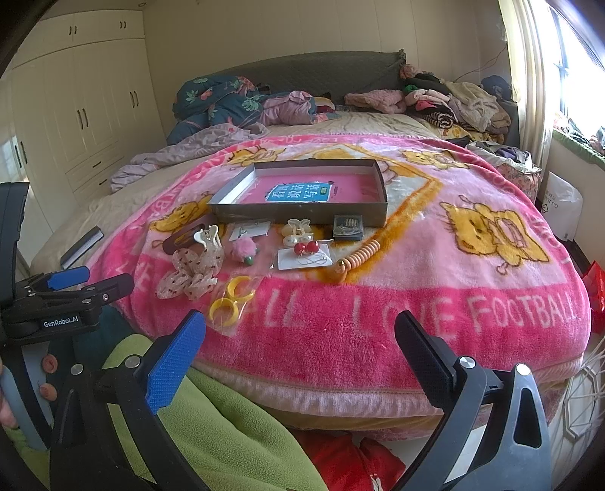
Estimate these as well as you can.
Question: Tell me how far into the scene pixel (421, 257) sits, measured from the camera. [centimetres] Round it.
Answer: 28 centimeters

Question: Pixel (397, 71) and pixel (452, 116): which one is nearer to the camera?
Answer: Pixel (452, 116)

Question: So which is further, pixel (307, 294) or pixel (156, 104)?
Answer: Pixel (156, 104)

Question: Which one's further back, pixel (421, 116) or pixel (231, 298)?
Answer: Pixel (421, 116)

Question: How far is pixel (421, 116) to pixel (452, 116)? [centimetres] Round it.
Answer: 25 centimeters

